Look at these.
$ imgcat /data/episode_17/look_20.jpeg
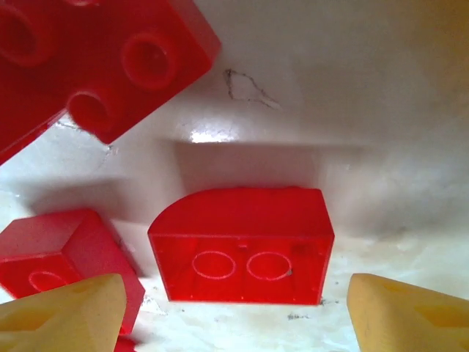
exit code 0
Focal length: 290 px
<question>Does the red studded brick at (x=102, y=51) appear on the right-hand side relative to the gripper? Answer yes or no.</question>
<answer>no</answer>
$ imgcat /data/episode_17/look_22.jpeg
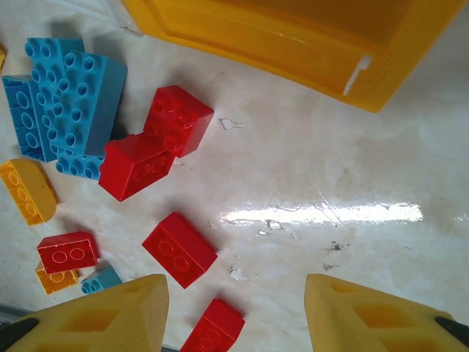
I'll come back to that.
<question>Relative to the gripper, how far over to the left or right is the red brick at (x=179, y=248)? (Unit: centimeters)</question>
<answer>left 3.9</answer>
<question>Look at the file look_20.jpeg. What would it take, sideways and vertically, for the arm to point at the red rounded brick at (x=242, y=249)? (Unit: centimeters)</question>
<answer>right 0.1, up 2.1</answer>
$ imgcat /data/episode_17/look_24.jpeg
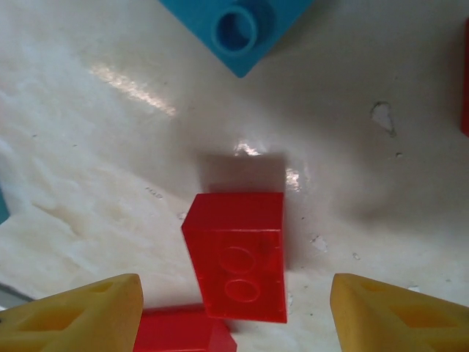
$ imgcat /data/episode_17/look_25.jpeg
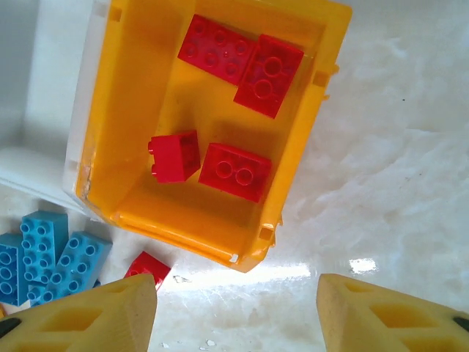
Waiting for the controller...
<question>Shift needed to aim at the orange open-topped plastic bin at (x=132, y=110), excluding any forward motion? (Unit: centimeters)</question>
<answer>left 6.9, up 3.0</answer>
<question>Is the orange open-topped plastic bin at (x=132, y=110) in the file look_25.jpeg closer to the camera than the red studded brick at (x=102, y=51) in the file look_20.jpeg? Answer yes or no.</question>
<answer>no</answer>
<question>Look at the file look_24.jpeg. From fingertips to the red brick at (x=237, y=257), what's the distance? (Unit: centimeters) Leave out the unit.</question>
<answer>1.0</answer>
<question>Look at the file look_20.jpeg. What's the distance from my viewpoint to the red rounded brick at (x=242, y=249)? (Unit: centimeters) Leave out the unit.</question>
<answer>7.8</answer>
